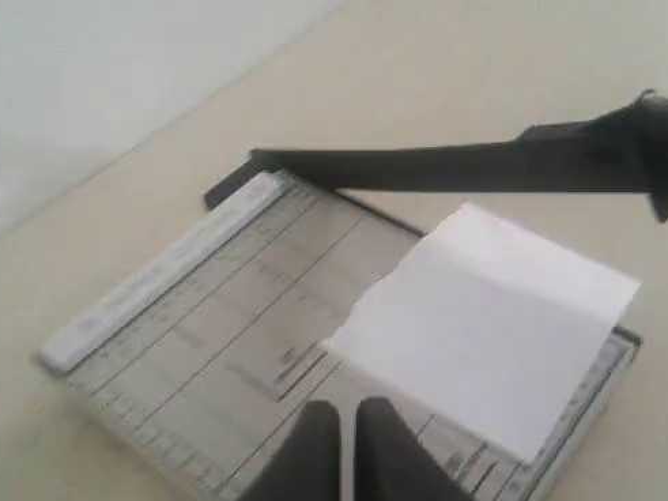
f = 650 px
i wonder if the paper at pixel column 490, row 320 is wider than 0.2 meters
No
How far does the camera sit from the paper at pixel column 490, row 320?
0.32 meters
